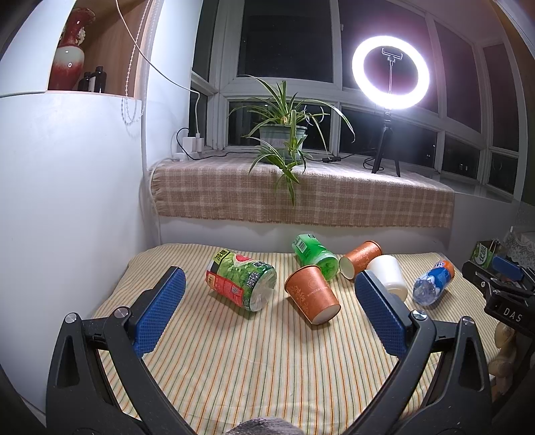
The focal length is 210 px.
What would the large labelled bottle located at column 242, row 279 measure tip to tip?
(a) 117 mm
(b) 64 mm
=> a
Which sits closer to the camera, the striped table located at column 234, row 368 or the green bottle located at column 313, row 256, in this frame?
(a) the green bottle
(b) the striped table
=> b
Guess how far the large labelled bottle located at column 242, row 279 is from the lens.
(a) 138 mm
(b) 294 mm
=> b
